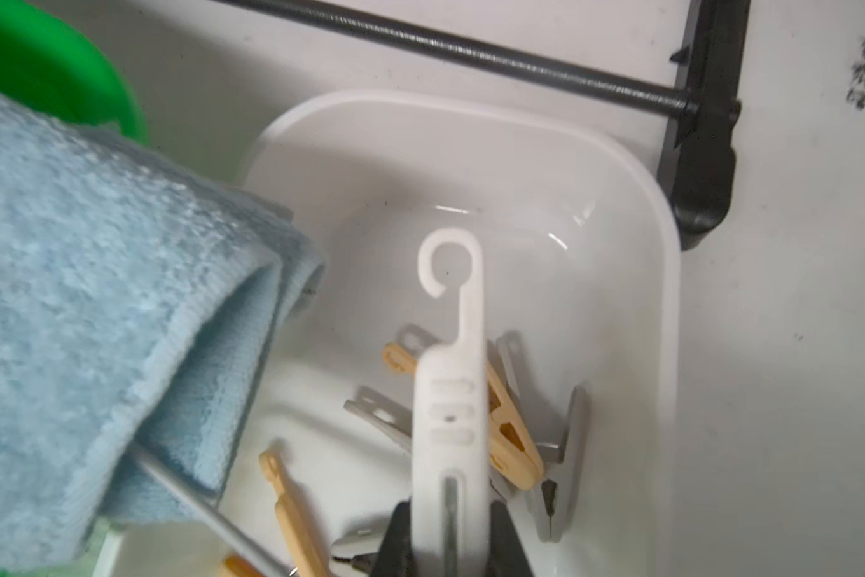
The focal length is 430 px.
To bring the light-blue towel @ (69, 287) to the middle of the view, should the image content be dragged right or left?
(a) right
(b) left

a

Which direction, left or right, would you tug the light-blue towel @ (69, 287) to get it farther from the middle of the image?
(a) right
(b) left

b

